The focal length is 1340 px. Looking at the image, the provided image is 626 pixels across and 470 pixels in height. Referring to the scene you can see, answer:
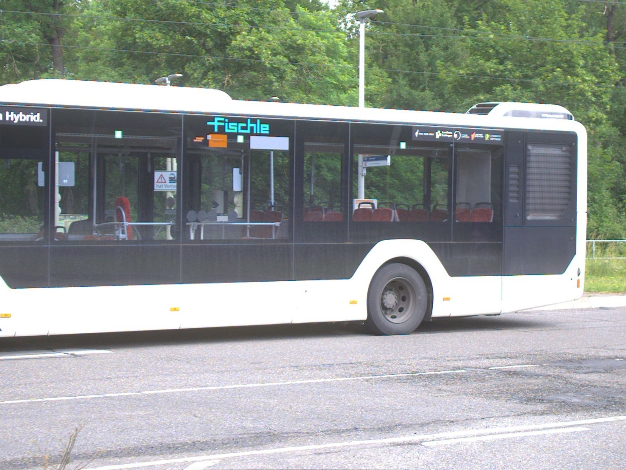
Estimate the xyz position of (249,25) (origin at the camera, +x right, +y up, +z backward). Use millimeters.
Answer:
(-2038, 6629, -42742)

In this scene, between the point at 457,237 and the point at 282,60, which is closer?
the point at 457,237

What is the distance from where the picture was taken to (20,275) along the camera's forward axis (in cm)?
1436

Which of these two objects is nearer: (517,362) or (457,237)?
(517,362)

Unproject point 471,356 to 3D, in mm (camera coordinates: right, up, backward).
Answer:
(1762, -1340, -14907)

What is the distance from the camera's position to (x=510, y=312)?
1800 cm

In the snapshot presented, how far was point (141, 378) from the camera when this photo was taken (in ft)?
41.5

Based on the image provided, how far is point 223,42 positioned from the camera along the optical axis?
4249cm

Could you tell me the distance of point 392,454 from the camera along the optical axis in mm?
8583

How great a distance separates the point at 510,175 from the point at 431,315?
88.9 inches

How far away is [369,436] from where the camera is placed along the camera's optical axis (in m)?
9.45

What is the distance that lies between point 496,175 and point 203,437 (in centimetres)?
983

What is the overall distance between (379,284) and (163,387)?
17.4 feet

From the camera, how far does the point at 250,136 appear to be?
15797mm

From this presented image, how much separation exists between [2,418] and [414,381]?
4154 millimetres

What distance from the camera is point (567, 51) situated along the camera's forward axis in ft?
175

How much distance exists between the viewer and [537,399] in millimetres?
11469

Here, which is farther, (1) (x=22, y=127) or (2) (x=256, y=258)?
(2) (x=256, y=258)

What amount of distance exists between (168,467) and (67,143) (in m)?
8.97

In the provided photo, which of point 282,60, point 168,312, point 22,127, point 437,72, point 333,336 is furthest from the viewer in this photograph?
point 437,72

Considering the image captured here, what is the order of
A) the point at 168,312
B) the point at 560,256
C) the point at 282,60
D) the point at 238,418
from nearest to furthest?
the point at 238,418 → the point at 168,312 → the point at 560,256 → the point at 282,60

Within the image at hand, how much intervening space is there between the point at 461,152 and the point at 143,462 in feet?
33.2

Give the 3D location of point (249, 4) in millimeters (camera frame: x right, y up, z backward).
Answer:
(-2070, 7384, -43231)
